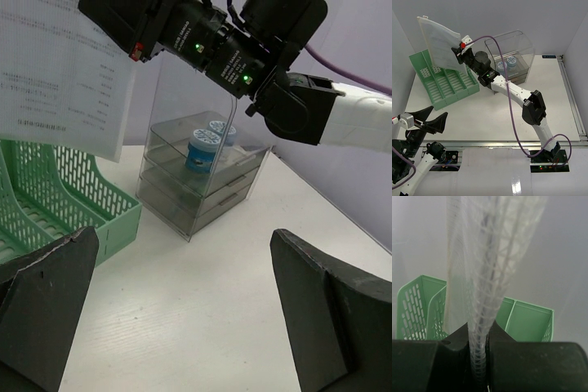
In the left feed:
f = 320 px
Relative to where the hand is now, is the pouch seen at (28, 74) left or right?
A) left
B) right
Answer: A)
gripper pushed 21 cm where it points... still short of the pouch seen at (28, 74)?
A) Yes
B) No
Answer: A)
